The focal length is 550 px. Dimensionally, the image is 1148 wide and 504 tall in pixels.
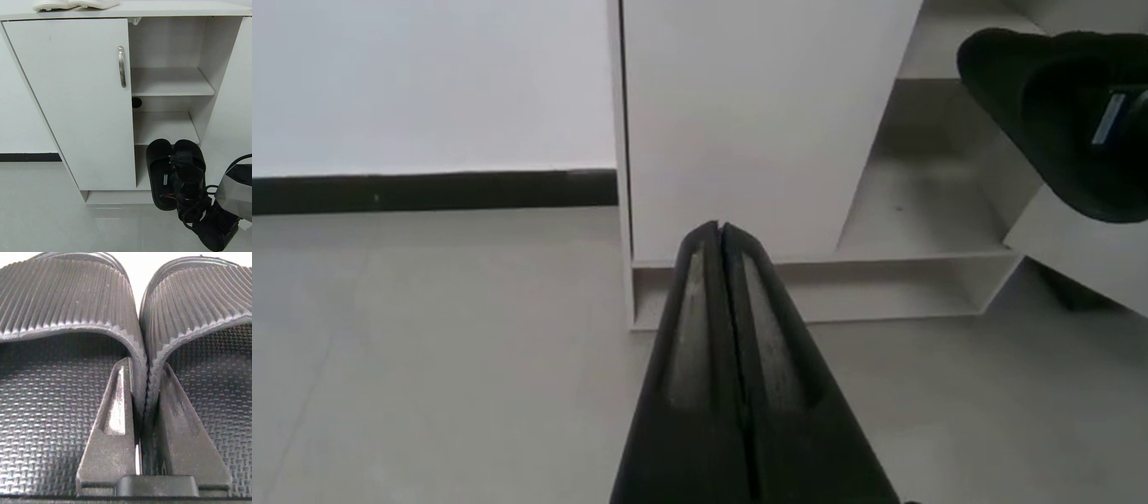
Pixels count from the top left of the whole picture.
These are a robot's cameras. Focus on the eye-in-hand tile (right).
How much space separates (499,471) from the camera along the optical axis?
52.3 centimetres

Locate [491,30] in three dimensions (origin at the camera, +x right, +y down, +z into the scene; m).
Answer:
(-0.227, -0.240, 0.578)

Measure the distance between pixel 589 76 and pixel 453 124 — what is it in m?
0.180

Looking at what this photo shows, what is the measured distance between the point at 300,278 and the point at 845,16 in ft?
2.236

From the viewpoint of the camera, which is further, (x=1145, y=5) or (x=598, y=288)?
(x=598, y=288)

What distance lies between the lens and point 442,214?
28.07 inches

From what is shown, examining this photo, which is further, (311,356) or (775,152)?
(311,356)

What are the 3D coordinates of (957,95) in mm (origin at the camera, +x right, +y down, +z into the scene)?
(324, -197, 697)

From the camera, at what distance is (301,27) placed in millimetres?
551

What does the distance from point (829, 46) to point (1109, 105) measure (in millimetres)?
177

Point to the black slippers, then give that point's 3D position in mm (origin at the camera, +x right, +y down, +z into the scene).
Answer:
[1088, 100], at (236, -93, 337)

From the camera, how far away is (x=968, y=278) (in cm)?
69.9

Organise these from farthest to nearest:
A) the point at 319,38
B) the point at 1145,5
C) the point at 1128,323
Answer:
the point at 1128,323 → the point at 319,38 → the point at 1145,5

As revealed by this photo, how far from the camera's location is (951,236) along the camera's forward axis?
61.1 cm

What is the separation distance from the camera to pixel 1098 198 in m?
0.321

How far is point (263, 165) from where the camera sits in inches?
25.61

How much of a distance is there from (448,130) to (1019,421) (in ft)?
2.455

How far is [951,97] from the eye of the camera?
2.325ft
